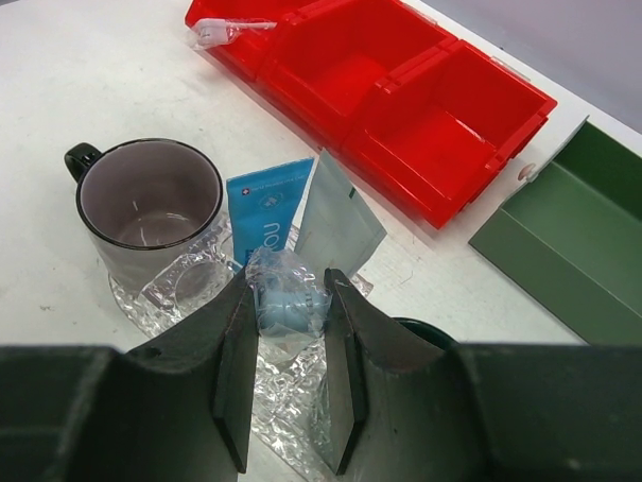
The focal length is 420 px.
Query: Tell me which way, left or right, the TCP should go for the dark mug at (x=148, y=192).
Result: left
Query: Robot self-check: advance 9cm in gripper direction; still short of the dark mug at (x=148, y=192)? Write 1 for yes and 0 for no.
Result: 1
